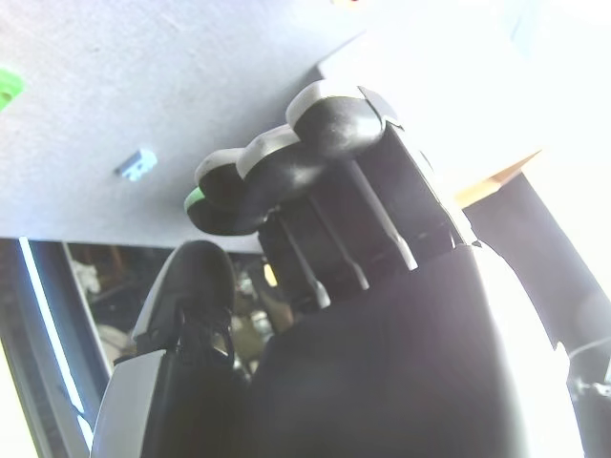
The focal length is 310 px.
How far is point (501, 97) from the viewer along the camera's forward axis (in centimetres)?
24.7

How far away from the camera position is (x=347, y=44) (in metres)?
0.285

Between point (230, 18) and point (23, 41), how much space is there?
0.119 meters

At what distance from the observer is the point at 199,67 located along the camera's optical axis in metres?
0.237

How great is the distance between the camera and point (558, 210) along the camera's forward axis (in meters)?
0.550

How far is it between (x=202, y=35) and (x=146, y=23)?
0.121ft

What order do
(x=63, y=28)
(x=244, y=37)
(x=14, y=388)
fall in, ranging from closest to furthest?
(x=63, y=28) < (x=244, y=37) < (x=14, y=388)

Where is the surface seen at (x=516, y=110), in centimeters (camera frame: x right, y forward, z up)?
(14.8, 24.3, 10.4)

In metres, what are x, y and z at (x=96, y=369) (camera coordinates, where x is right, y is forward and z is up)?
(-0.398, 0.538, -0.219)

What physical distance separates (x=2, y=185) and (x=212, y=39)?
0.681 feet

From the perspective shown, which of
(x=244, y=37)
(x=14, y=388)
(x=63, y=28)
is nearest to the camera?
(x=63, y=28)

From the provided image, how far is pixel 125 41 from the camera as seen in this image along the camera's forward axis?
193 millimetres

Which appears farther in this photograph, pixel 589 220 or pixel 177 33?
pixel 589 220

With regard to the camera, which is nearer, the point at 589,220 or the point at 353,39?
the point at 353,39

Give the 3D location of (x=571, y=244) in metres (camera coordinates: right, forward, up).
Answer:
(0.427, 0.544, -0.002)

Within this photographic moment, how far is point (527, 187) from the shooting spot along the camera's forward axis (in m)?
0.580

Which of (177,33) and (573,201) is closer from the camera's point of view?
(177,33)

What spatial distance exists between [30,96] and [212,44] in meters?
0.121

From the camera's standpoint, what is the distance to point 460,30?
0.261 meters

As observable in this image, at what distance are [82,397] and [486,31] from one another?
2.323 ft

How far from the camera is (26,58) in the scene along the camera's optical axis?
173mm

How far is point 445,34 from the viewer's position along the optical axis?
0.865 ft

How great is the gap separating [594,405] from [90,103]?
0.724 meters
